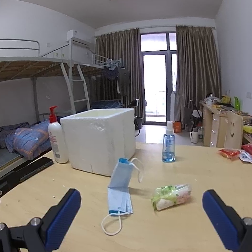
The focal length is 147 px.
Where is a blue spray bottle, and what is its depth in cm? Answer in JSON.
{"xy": [169, 145], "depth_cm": 43.6}
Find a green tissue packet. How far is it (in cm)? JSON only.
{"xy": [171, 196], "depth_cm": 26.6}
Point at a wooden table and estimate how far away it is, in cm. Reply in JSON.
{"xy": [165, 243], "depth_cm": 19.5}
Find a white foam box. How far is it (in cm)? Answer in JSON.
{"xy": [99, 139], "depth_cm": 34.6}
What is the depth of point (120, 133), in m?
0.384
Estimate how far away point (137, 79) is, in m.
3.430
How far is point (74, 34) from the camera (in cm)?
231.3
